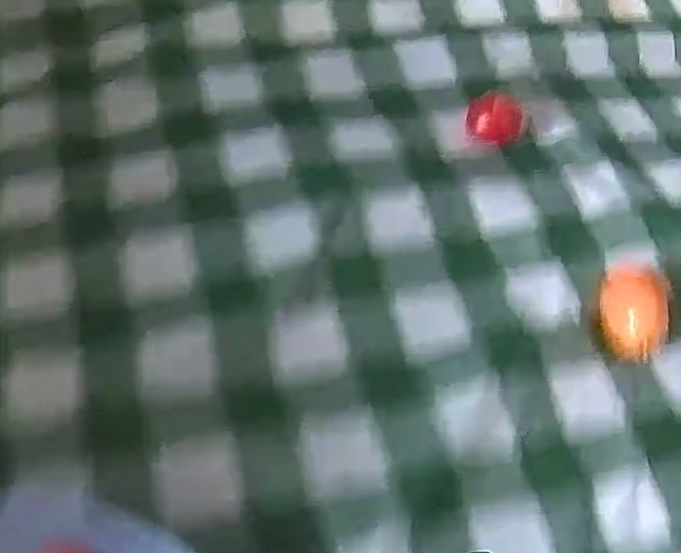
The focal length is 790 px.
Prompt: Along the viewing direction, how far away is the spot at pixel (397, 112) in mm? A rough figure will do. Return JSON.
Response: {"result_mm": 445}

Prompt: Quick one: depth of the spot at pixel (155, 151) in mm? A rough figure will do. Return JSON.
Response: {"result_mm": 410}

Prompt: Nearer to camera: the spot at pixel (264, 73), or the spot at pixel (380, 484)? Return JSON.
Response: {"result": "spot at pixel (380, 484)"}

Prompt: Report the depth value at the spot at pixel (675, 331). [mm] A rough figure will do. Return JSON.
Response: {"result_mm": 374}

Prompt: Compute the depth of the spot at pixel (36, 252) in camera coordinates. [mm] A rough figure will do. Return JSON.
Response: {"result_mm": 361}

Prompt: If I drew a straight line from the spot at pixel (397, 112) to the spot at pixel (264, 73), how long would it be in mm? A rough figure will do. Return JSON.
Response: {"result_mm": 82}

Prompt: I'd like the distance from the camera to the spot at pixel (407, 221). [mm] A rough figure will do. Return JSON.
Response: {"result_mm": 396}

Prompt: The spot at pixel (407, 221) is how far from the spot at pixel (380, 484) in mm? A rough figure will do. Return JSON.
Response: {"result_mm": 141}

